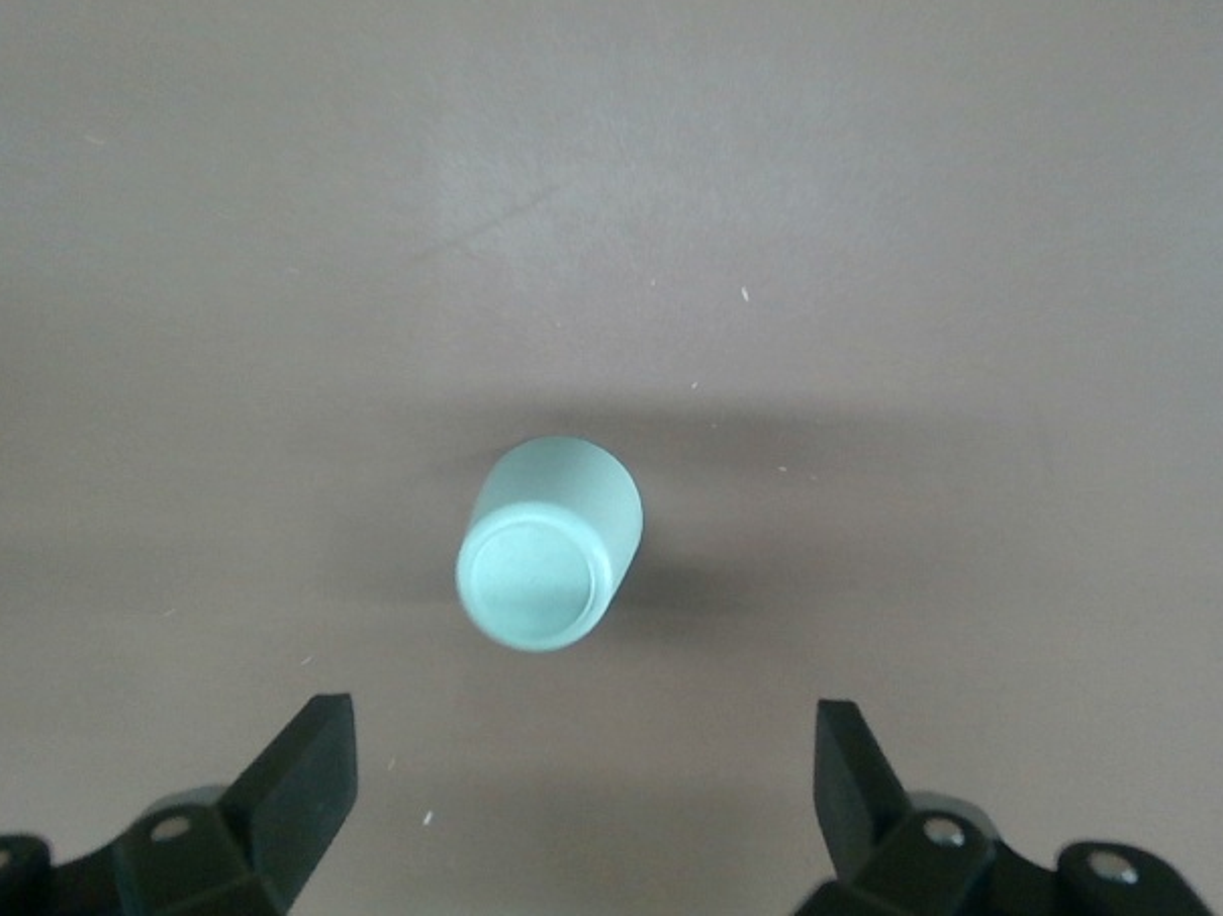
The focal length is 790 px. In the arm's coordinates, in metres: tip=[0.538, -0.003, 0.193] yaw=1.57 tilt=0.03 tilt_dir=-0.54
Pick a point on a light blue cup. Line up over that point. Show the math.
Light blue cup: pixel (552, 536)
Going straight down, the gripper lands at: (620, 534)
Error right in the image ≈ -0.022 m
Error up in the image ≈ 0.008 m
Image right, in the arm's axes = (cos(yaw), sin(yaw)) = (cos(1.57), sin(1.57)) = (0.001, 1.000)
Image up, in the arm's axes = (-sin(yaw), cos(yaw)) = (-1.000, 0.001)
Move = error right * image right + error up * image up = -0.022 * (0.001, 1.000) + 0.008 * (-1.000, 0.001) = (-0.008, -0.022) m
New position = tip + move = (0.538, -0.003) + (-0.008, -0.022) = (0.530, -0.025) m
Distance to move = sqrt((-0.008)^2 + (-0.022)^2) = 0.023 m
Already lined up (within 0.02 m)? 0.023 >= 0.02, so no
